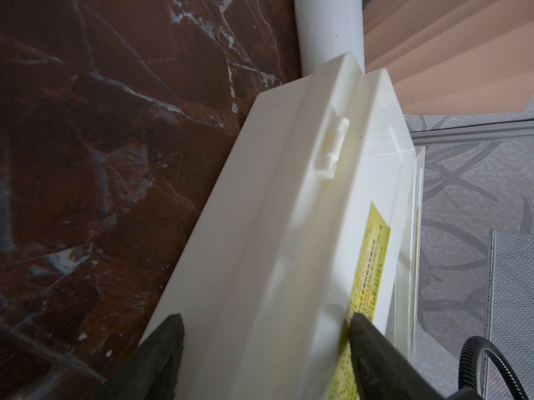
The yellow-green label at pixel (x=366, y=282) — left of the gripper or not? Answer yes or no. -> No.
How far ahead of your fingertips is the yellow-green label at pixel (x=366, y=282), counting only the way the gripper faces? In cm, please. Leave out the unit. -> 1.5
Vertically, in the tool's frame, how far is it from the tool tip's line to the yellow-green label at pixel (x=366, y=282)? In cm, please. Leave out the unit. Count up as positive. -> 0.8
